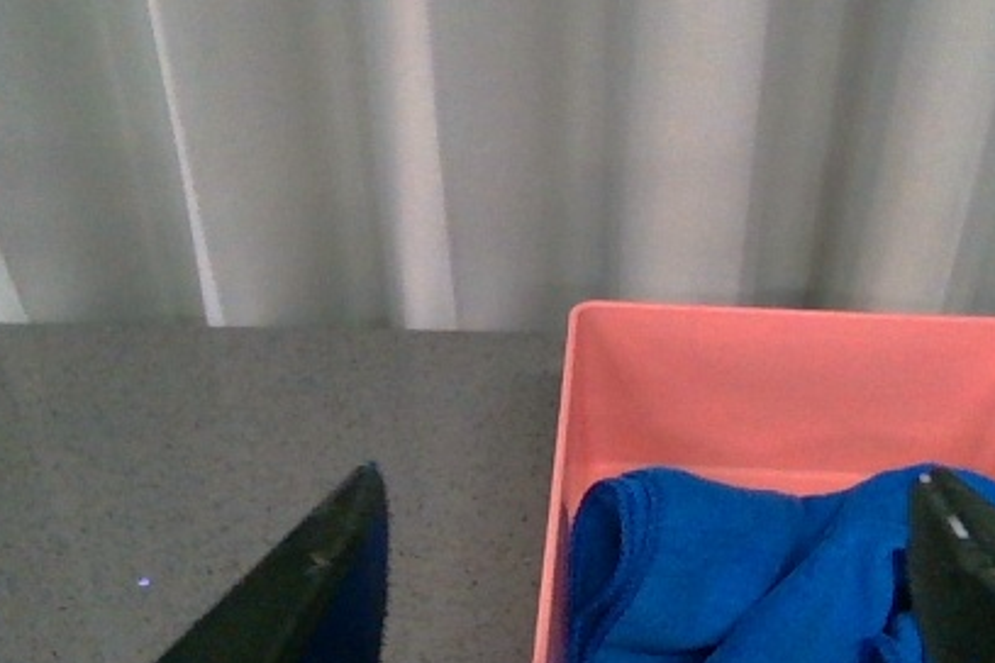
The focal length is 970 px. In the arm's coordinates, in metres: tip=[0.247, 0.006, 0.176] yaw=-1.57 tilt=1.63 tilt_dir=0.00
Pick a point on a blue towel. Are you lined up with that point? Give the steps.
Blue towel: at (747, 644)
Going straight down, the gripper lands: below the picture
Gap right in the picture ≈ 0.064 m
Gap up in the picture ≈ 0.192 m
Picture right, in the arm's axes = (cos(yaw), sin(yaw)) = (cos(-1.57), sin(-1.57)) = (0.001, -1.000)
Picture up, in the arm's axes = (-sin(yaw), cos(yaw)) = (1.000, 0.001)
Move = gap right × picture right + gap up × picture up = 0.064 × (0.001, -1.000) + 0.192 × (1.000, 0.001) = (0.192, -0.064) m
New position = tip + move = (0.247, 0.006) + (0.192, -0.064) = (0.439, -0.058) m
Length of the move = √(0.192² + (-0.064)²) = 0.202 m
Lined up (within 0.02 m)? 0.202 ≥ 0.02, so no
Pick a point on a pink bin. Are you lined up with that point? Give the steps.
Pink bin: at (796, 366)
Going straight down, the gripper lands: below the picture
Gap right in the picture ≈ 0.119 m
Gap up in the picture ≈ 0.365 m
Picture right, in the arm's axes = (cos(yaw), sin(yaw)) = (cos(-1.57), sin(-1.57)) = (0.001, -1.000)
Picture up, in the arm's axes = (-sin(yaw), cos(yaw)) = (1.000, 0.001)
Move = gap right × picture right + gap up × picture up = 0.119 × (0.001, -1.000) + 0.365 × (1.000, 0.001) = (0.365, -0.119) m
New position = tip + move = (0.247, 0.006) + (0.365, -0.119) = (0.612, -0.113) m
Length of the move = √(0.365² + (-0.119)²) = 0.384 m
Lined up (within 0.02 m)? 0.384 ≥ 0.02, so no
